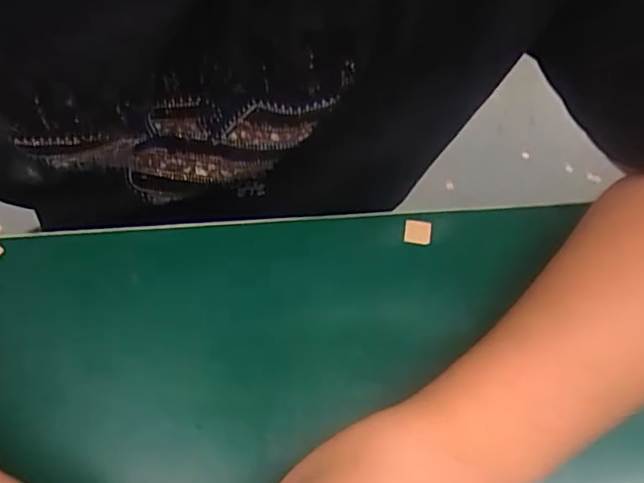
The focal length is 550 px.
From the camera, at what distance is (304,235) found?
34.6 centimetres

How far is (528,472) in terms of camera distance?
23.3 cm

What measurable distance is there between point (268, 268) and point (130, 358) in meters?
0.094

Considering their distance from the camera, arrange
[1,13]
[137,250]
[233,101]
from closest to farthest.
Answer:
[1,13] → [233,101] → [137,250]

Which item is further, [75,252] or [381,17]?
[75,252]

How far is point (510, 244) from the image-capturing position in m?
0.326

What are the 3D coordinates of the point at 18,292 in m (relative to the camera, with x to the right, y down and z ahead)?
(-0.177, 0.030, 0.311)

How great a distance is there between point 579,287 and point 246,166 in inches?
6.83

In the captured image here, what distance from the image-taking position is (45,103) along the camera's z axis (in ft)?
0.771

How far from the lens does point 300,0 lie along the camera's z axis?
0.216m

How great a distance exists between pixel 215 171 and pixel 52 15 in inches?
4.40

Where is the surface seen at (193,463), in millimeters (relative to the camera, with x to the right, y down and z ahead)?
(-65, 111, 273)

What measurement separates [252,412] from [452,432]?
111 mm

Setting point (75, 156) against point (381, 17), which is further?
point (75, 156)

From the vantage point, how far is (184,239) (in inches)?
13.13

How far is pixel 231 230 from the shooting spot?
0.341m

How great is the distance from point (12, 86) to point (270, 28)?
0.113m

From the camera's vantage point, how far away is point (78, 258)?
0.322 meters

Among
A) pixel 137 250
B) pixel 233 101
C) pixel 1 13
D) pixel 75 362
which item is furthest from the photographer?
pixel 137 250

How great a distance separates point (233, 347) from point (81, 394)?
8.4 centimetres

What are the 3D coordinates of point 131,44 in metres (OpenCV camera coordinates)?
(-0.076, -0.079, 0.216)

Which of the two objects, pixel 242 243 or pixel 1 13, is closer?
pixel 1 13

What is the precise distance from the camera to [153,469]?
0.887ft
